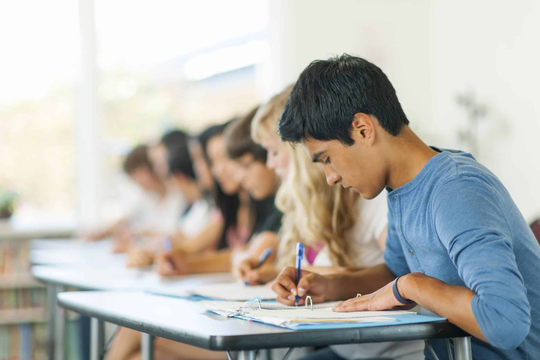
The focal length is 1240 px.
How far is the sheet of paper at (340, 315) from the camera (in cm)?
227.3
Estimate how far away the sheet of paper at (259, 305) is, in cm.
242.1
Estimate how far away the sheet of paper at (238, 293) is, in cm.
270.7
